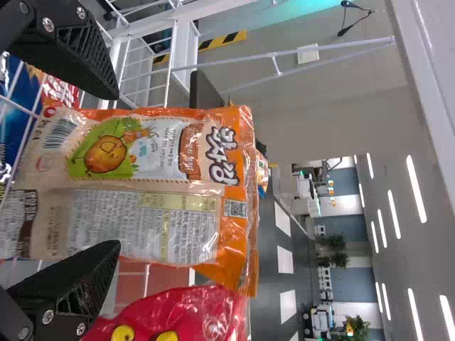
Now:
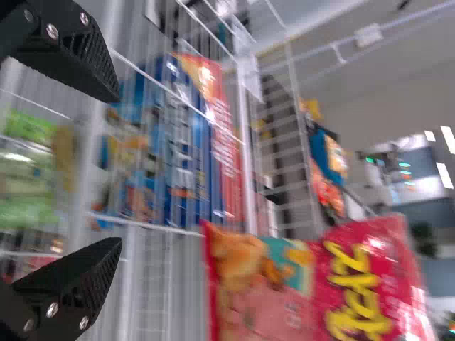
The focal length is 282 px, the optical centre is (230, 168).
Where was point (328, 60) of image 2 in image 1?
[267, 70]
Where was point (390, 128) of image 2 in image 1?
[317, 148]
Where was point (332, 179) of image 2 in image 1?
hidden
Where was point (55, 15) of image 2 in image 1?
on the gripper
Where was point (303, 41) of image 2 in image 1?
[248, 45]
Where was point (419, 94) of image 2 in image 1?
[345, 120]
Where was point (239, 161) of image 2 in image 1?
hidden
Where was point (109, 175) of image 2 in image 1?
out of view
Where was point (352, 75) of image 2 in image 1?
[287, 89]
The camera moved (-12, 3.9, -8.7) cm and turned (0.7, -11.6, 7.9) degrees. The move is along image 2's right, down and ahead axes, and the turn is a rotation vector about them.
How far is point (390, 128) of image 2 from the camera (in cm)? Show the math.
In image 1: (317, 148)
Lens distortion: small
With the camera's turn undone = (317, 148) rotated by (-0.7, 11.6, -7.9) degrees = (381, 133)
Shift in x = 381 − 390 = -9 px, too small to triangulate
Depth ≈ 184.6 cm
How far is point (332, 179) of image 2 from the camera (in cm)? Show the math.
In image 1: hidden, so can't triangulate
Depth ≈ 147.2 cm
